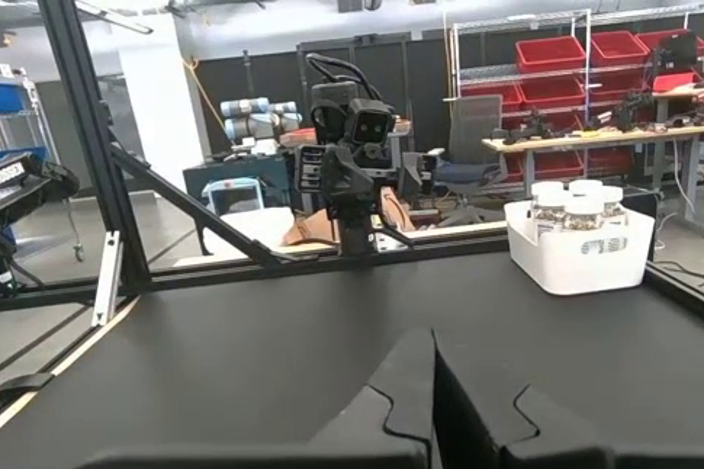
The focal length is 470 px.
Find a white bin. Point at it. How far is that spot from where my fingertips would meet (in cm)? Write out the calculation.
Where the fingertips would meet: pixel (434, 343), depth ≈ 10.9 cm
White bin: pixel (582, 254), depth ≈ 55.9 cm
Forward = object depth - fingertip depth = 55.9 - 10.9 = 45.0 cm
Right of the fingertips ≈ 22.0 cm
Down from the fingertips ≈ -2.9 cm
Straight-line distance = sqrt(forward^2 + right^2 + down^2) = sqrt(45.0^2 + 22.0^2 + (-2.9)^2) = 50.2 cm
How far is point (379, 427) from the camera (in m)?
0.061
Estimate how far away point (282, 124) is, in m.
3.081
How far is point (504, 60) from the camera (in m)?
4.162
